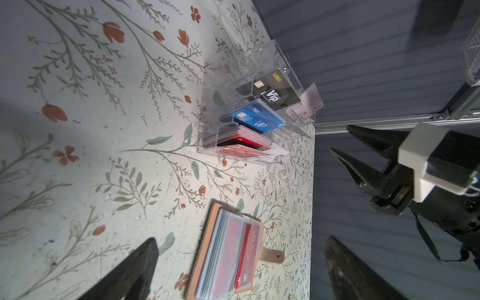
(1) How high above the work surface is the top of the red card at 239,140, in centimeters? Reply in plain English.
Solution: It reaches 5cm.
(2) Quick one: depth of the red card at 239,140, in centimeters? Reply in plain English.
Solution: About 20cm.
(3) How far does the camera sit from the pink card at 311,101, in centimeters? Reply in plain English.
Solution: The camera is 28cm from the pink card at 311,101.
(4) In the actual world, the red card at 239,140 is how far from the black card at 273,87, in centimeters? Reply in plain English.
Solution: About 7cm, straight-line.
